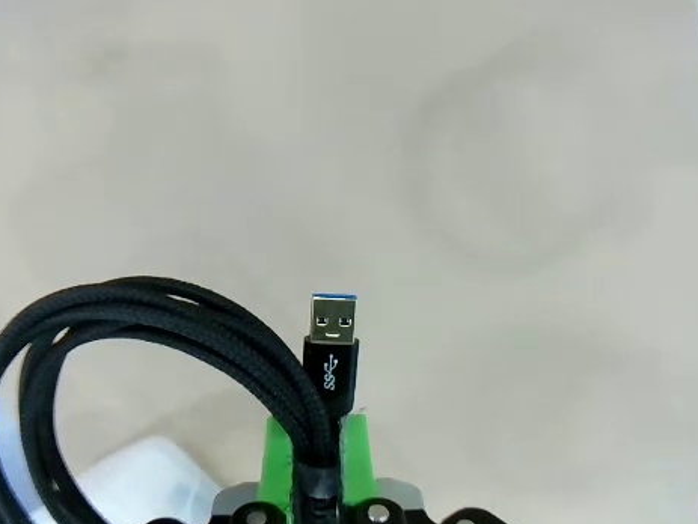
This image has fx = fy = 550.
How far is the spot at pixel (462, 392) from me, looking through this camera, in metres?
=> Around 0.358 m.
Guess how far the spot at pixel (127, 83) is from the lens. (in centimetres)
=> Around 30.9 cm.
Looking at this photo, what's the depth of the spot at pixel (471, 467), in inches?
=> Around 15.0 in.
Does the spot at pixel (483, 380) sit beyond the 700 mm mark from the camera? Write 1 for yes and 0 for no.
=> 0
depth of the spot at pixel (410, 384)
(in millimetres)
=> Around 361 mm.
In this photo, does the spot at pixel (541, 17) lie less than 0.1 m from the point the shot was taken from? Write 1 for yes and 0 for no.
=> 0
